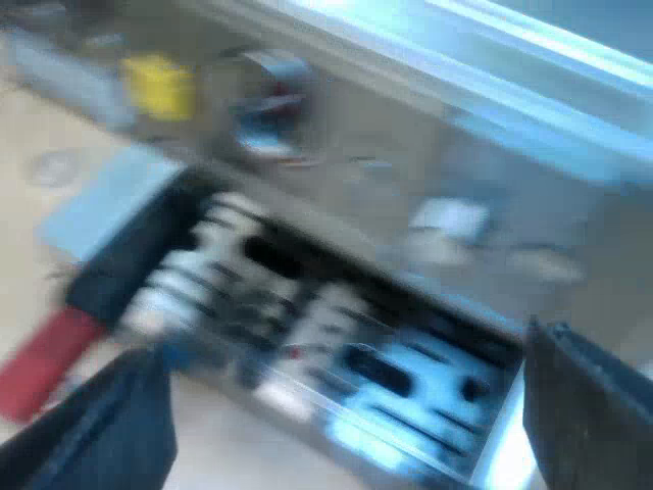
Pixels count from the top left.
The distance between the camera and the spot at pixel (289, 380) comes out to 0.398 m.
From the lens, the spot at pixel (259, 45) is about 0.188 m away.
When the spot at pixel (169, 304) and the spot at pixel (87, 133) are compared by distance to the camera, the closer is the spot at pixel (169, 304).
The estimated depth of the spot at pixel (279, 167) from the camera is 0.225 m.
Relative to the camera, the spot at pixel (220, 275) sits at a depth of 0.438 m.
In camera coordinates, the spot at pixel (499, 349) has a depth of 0.412 m.
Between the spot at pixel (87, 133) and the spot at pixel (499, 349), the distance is 0.414 m.
